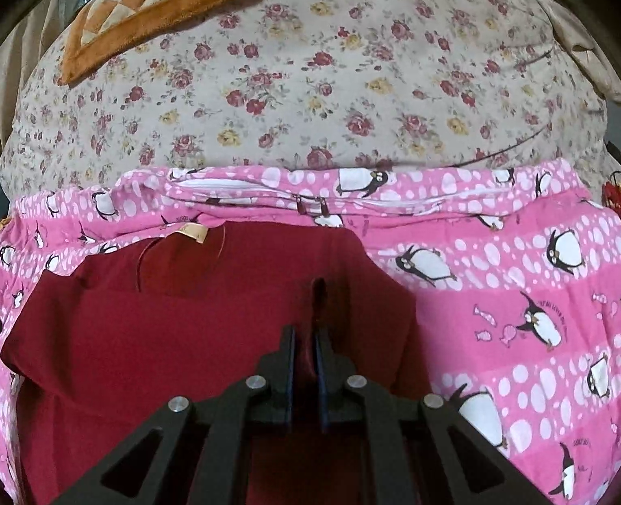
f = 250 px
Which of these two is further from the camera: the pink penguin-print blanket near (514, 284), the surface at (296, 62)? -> surface at (296, 62)
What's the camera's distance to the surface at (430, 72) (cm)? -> 22.5
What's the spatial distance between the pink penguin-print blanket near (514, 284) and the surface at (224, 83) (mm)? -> 383
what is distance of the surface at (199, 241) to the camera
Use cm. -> 22.8
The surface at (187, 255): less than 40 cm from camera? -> yep
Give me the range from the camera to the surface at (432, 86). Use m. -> 0.226
